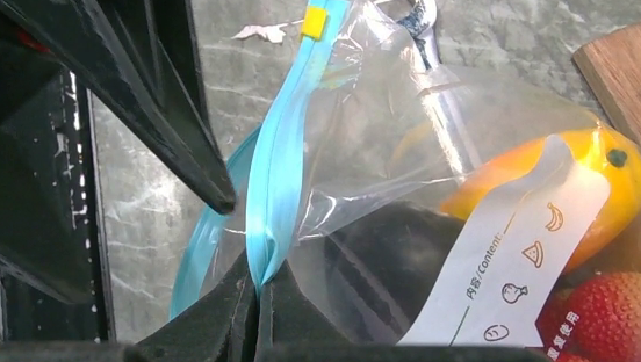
Distance of the point at (271, 94) from the lens?
A. 652 mm
B. 320 mm
=> B.
Of the two, the point at (567, 158) and the point at (157, 205), which one is farther back?
A. the point at (567, 158)
B. the point at (157, 205)
=> B.
100 mm — is the point at (166, 188) closer than that to the camera?
A. Yes
B. No
=> B.
Quick check: how far is the point at (166, 188) from the point at (17, 71)?
A. 36 mm
B. 151 mm
C. 73 mm
D. 311 mm
=> B.
How far is the point at (369, 267) beyond the point at (275, 196) as seen from the camera?
A. 39 mm
B. 11 mm
C. 20 mm
D. 75 mm
=> D.
Please report the distance between the lens and the point at (17, 71).
A. 479 mm
B. 166 mm
C. 815 mm
D. 282 mm
=> B.
